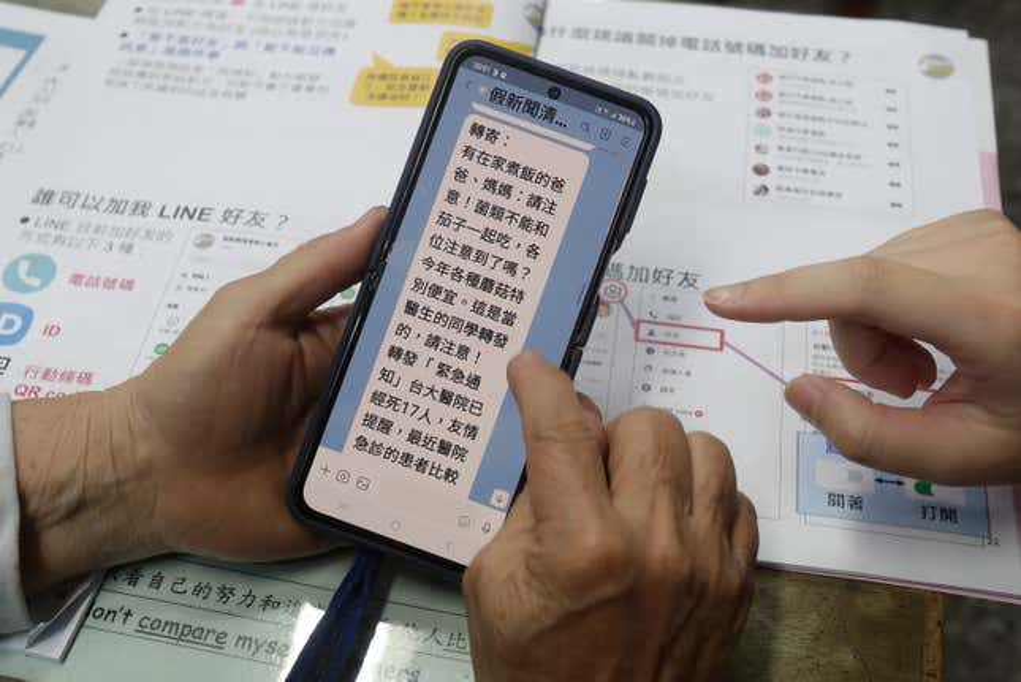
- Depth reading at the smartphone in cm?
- 39.7 cm
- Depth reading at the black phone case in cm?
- 40.0 cm
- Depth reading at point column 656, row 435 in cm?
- 35.9 cm
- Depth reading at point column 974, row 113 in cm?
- 49.0 cm
